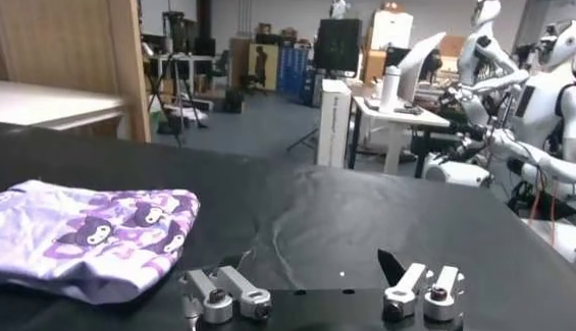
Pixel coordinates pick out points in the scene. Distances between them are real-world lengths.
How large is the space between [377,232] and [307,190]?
0.165 m

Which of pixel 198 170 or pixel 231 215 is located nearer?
pixel 231 215

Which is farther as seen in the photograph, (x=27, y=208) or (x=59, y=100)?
(x=59, y=100)

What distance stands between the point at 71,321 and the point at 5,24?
1876 millimetres

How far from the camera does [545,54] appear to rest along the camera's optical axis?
5.386 ft

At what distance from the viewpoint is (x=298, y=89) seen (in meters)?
7.369

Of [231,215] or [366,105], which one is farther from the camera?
[366,105]

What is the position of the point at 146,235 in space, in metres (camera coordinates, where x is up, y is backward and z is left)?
(-0.078, -0.371, 0.156)

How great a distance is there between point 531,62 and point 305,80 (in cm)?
467.1

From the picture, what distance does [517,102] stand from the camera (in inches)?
68.99

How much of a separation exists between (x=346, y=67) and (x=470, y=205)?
1.775 metres

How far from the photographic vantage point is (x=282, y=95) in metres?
7.449

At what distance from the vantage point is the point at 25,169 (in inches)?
23.58

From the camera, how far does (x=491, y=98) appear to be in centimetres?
264.8

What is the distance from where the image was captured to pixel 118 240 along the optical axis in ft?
1.180

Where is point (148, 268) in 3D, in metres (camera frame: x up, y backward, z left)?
(-0.100, -0.325, 0.135)

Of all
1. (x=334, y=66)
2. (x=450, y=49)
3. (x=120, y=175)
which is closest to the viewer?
(x=120, y=175)

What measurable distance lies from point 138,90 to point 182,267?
1122mm

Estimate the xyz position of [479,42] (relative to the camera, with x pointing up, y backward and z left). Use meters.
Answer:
(0.923, -2.479, -1.439)

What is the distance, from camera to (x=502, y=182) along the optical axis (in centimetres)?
305.4

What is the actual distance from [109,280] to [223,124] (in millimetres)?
4349

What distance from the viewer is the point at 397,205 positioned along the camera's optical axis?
0.578 m

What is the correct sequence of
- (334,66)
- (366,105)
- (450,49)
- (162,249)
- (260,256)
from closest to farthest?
(162,249) → (260,256) → (366,105) → (334,66) → (450,49)
